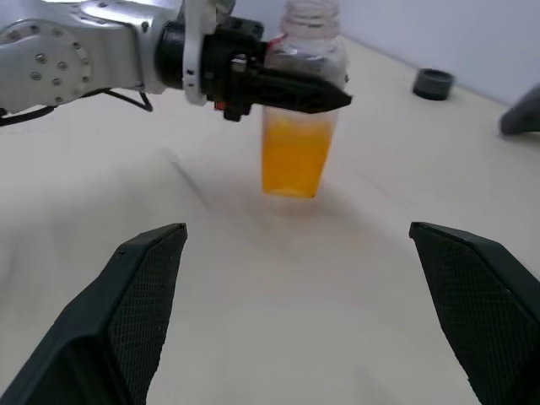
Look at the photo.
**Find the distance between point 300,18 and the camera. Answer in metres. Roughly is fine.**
0.22 m

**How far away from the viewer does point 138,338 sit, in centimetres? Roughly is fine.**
7 cm

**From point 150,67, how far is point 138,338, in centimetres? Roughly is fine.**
23 cm

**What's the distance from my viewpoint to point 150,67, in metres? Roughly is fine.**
0.24 m

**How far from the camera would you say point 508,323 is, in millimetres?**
62 mm

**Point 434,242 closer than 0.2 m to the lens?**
yes

